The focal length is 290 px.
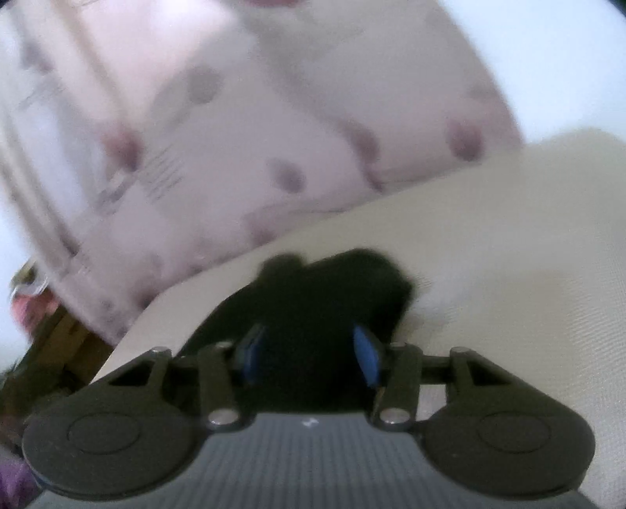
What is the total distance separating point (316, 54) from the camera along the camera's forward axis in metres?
0.302

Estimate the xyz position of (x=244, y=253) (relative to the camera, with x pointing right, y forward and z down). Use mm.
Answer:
(-139, 635, -19)

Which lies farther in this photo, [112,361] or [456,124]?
[112,361]

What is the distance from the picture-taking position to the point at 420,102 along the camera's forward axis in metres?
0.332

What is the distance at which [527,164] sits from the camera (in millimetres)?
296

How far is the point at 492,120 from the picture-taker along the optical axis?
32.2 centimetres

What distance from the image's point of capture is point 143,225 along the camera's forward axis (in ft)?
2.240

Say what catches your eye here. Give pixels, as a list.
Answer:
- black garment [325,309]

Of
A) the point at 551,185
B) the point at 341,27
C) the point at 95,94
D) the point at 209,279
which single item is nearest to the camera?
the point at 551,185

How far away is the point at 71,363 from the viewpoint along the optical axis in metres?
0.931

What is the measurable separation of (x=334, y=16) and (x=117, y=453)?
16.56 inches

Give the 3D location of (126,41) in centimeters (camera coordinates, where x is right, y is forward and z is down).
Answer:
(-33.8, 34.7, -41.1)

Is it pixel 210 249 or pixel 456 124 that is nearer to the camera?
pixel 456 124

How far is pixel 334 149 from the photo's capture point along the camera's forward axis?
0.436 meters

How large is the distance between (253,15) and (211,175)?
318 mm

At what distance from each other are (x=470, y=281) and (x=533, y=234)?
0.086 m

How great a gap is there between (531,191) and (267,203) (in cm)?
43.9

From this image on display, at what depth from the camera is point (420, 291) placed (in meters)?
0.269
